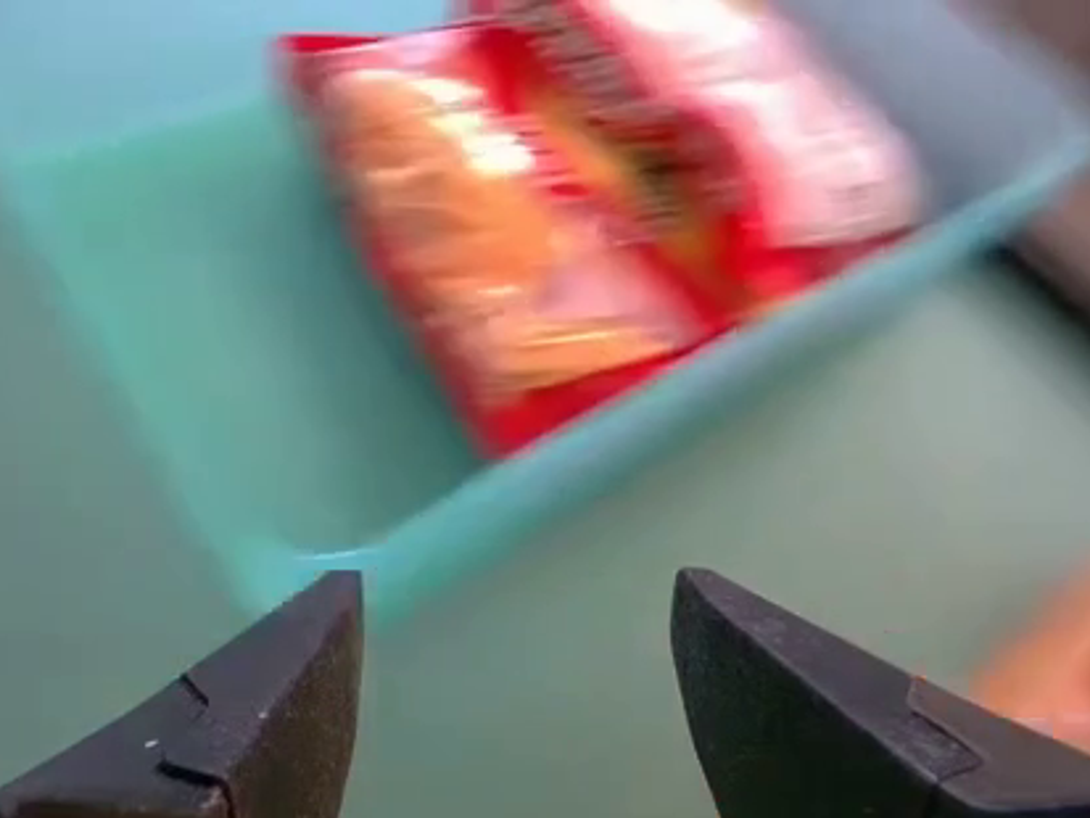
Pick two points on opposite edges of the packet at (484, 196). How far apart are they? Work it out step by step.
Physical span ≈ 5.6 cm
Endpoints: (373, 267), (554, 153)
Apparent span = sqrt((554 - 373)^2 + (267 - 153)^2) = 214 px
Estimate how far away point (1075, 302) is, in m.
0.287
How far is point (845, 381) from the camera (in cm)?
25.7
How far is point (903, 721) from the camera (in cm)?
6.9
